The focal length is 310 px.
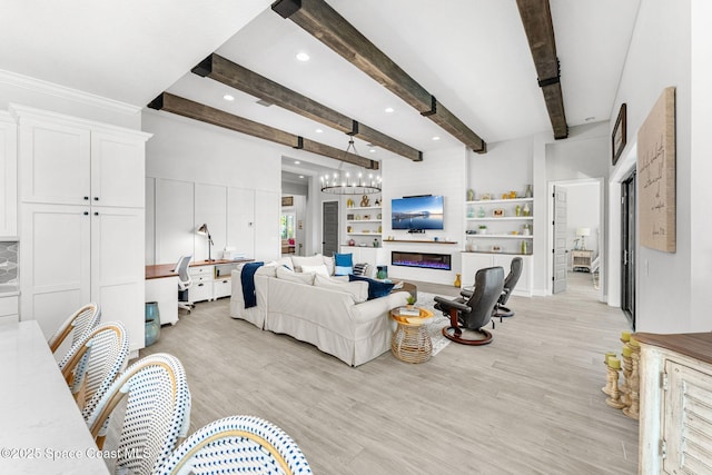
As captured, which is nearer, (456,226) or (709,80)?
(709,80)

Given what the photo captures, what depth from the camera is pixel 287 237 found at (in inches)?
541

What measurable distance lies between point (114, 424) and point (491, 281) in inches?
137

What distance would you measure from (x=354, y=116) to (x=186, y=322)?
4140mm

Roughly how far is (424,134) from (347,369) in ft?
16.0

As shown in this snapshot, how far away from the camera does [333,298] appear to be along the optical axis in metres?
3.20

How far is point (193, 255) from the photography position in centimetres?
573

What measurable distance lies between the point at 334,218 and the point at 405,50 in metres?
6.96

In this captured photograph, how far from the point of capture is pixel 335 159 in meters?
7.92

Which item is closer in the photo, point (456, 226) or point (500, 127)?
point (500, 127)

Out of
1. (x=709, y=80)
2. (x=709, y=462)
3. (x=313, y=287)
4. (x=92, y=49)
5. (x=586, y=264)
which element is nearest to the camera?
(x=709, y=462)

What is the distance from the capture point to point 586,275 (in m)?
9.12

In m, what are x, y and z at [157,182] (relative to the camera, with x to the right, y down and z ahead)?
(-3.37, -0.92, 5.24)

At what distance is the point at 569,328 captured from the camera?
4.27 m

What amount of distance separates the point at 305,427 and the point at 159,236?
4590 mm

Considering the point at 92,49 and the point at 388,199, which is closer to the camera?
the point at 92,49

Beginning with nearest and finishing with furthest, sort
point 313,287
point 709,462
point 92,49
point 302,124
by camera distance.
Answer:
point 709,462 → point 92,49 → point 313,287 → point 302,124

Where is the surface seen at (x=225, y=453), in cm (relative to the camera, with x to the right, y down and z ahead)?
(-29, 48, 69)

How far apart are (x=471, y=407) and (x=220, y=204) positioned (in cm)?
555

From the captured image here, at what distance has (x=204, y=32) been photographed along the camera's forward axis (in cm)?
222

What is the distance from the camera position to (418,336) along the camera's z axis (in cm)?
323

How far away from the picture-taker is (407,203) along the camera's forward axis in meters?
7.96

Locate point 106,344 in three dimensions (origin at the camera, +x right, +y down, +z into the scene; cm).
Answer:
(-119, 51, 147)
